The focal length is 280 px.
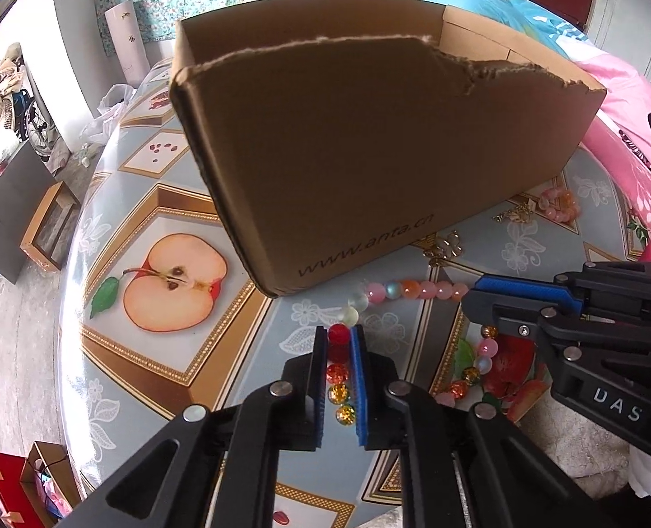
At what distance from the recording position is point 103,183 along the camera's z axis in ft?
0.624

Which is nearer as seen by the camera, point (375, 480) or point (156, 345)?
point (375, 480)

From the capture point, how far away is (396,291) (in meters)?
0.139

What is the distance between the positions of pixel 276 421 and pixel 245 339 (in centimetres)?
6.5

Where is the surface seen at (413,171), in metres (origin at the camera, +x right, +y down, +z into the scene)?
(0.032, -0.035, 0.095)

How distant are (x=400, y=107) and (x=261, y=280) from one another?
0.283 ft

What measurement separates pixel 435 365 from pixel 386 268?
5.7 cm

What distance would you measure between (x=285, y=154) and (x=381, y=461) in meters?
0.125

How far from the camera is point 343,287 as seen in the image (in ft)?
0.467

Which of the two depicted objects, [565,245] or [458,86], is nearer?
[458,86]

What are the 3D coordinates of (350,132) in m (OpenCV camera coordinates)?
(0.006, -0.035, 0.069)

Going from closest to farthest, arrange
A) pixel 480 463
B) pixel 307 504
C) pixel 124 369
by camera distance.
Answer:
pixel 480 463 < pixel 307 504 < pixel 124 369

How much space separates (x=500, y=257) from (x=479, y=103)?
0.108 metres

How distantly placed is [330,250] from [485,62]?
0.313 feet

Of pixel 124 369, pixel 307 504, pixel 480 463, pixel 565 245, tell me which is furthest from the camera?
pixel 565 245

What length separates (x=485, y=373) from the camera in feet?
0.378

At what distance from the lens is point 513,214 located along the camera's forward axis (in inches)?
6.65

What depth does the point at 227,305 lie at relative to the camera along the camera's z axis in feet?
0.450

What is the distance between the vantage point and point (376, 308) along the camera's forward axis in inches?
5.37

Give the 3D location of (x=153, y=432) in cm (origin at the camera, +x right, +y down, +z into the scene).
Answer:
(-8.6, 8.2, 9.9)

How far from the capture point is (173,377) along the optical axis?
0.115m

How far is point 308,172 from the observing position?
0.075m
